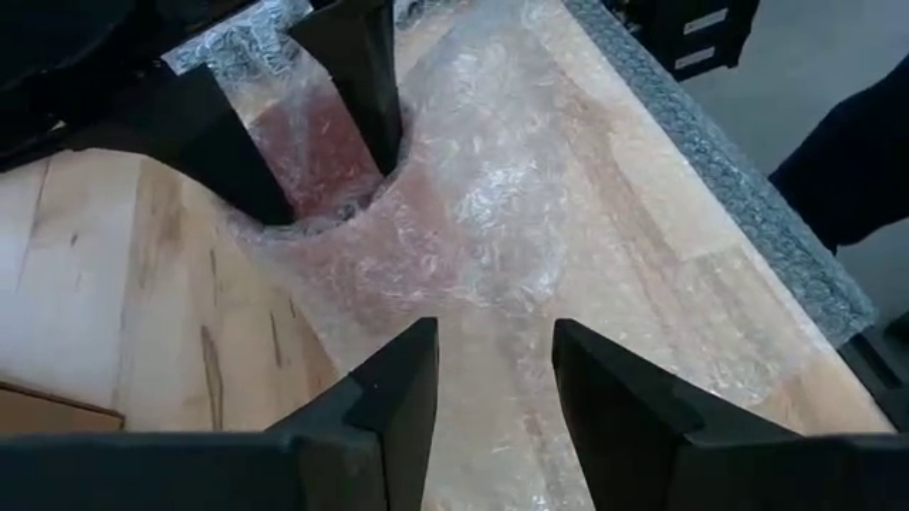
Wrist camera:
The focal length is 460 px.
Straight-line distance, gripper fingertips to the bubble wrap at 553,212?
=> 186 millimetres
